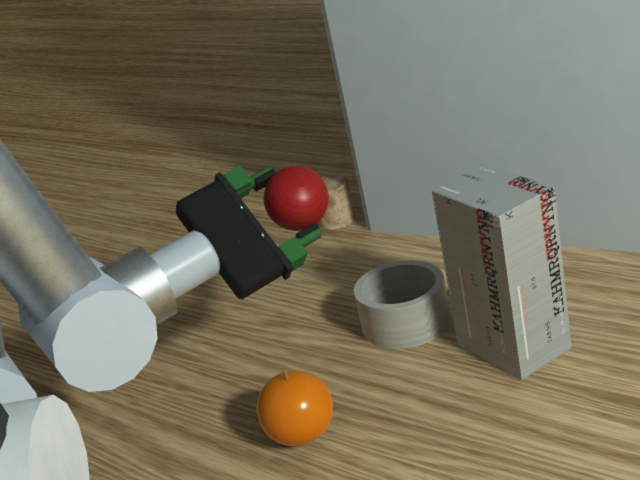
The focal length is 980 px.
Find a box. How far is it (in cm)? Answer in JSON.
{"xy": [504, 268], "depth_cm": 84.5}
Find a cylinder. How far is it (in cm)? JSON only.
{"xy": [338, 203], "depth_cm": 122.9}
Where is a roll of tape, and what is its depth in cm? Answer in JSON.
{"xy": [405, 317], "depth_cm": 96.4}
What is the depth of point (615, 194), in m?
1.028
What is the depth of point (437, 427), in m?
0.864
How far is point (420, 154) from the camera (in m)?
1.124
